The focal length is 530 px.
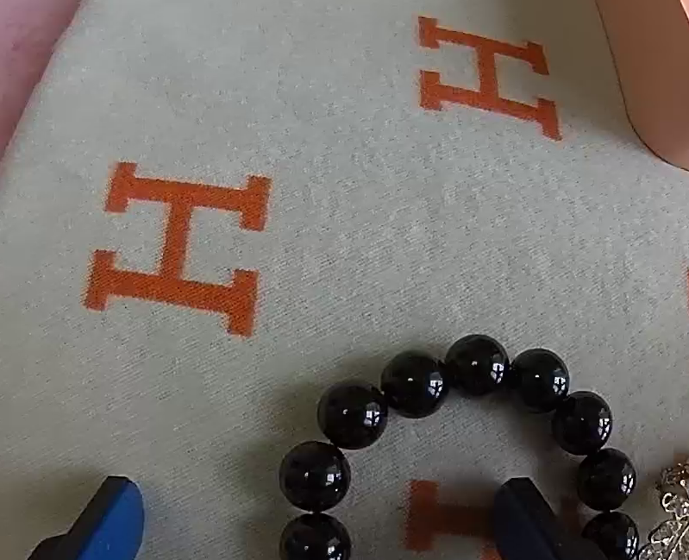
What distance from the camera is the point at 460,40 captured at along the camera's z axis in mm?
166

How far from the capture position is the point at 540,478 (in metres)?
0.117

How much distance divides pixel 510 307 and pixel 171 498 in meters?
0.096

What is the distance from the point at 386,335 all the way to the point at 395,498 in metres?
0.039

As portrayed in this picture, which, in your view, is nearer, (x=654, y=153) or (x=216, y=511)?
(x=216, y=511)

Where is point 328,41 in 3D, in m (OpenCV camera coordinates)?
(-0.004, -0.078, 0.162)

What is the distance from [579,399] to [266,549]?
8.1cm

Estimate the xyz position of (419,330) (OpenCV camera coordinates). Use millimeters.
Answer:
(18, 12, 129)

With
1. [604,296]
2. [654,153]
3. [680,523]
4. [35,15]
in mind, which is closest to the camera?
[680,523]

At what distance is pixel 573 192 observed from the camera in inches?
5.78

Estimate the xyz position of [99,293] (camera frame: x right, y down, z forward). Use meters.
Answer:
(-0.063, 0.002, 0.128)

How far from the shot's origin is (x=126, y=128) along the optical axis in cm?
14.6

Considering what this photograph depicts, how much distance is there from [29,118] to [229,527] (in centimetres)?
14.1

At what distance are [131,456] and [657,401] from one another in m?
0.139

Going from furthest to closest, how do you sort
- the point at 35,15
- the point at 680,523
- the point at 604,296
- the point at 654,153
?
the point at 35,15 → the point at 654,153 → the point at 604,296 → the point at 680,523

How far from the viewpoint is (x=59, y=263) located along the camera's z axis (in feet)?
0.427

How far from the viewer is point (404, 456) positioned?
4.63 inches

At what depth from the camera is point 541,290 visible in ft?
0.442

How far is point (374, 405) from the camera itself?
0.111m

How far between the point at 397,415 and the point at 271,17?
135mm

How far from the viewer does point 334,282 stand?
0.433 feet

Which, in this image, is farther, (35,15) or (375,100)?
(35,15)
